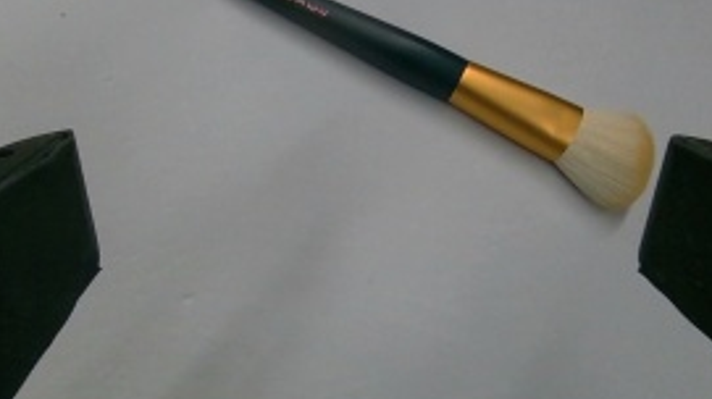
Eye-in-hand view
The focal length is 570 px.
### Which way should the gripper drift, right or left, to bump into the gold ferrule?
right

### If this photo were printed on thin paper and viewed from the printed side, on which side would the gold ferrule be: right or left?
right

